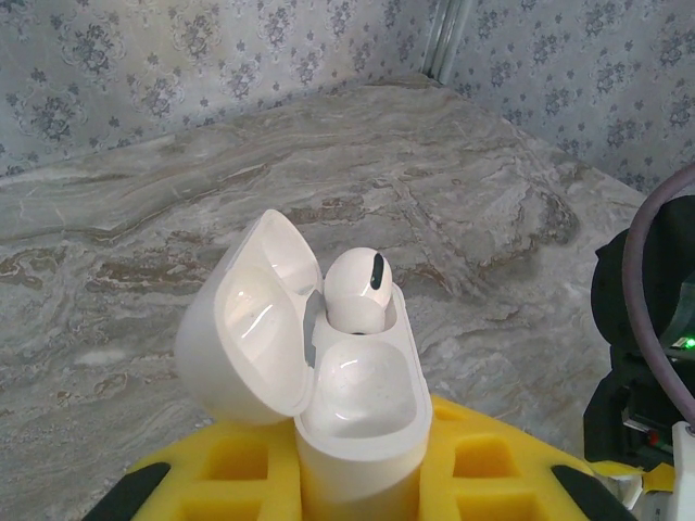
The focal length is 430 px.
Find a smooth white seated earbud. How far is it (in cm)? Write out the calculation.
Location: (358, 287)
Endpoints: (324, 290), (391, 290)
Apparent size = 391 - 324 = 67 px
Physical size ≈ 1.2 cm
Depth = focal length · physical size / apparent size = 430 · 1.2 / 67 = 7.7 cm
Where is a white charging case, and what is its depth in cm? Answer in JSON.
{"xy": [358, 406], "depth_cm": 6.3}
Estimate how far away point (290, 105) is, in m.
0.61
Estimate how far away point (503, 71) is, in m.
0.73
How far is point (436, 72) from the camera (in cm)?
80.7
